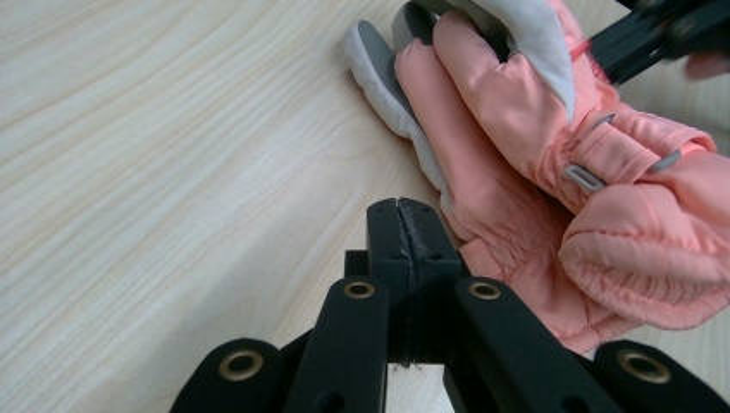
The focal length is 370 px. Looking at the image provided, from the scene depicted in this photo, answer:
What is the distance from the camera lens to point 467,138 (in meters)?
0.188

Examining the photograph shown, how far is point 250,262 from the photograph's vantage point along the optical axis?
16.4 centimetres

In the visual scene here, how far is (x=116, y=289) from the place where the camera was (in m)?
0.147

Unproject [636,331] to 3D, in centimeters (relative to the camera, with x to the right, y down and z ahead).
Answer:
(14.6, 6.7, 19.7)

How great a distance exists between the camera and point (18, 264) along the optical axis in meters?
0.143

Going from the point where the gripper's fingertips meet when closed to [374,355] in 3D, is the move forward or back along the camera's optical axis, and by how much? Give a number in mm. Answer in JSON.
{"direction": "back", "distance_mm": 57}

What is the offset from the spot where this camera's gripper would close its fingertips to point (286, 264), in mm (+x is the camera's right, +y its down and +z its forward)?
(-45, 20, 55)

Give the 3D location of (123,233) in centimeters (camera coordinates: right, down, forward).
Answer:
(-10.2, 1.2, 15.6)

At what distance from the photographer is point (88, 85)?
18.3 cm

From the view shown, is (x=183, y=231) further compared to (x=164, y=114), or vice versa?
(x=164, y=114)

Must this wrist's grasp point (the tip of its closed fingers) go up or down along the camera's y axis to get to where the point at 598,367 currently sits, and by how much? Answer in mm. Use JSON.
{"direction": "down", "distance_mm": 18}

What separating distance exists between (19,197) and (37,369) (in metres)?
0.071

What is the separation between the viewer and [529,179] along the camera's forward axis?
18.3 cm

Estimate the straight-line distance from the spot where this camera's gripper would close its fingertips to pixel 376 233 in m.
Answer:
0.025

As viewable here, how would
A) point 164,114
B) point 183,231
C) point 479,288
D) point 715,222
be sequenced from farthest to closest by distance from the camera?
point 164,114, point 183,231, point 715,222, point 479,288

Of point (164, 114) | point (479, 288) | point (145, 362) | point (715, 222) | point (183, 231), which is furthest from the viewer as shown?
point (164, 114)

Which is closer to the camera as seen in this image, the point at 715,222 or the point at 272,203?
the point at 715,222

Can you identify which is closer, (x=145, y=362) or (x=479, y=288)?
(x=479, y=288)

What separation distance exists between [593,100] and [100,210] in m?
0.217

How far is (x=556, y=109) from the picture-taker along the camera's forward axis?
0.509 feet

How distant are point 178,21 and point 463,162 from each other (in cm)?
18.1

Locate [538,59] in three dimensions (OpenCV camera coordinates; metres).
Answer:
(0.074, -0.062, 0.157)

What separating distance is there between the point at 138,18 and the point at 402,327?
0.749ft

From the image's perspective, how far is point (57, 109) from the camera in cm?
17.3

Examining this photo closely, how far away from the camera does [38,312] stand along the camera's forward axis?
138mm

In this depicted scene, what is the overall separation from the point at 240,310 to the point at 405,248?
10.0cm

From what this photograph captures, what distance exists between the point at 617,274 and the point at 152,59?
0.234 m
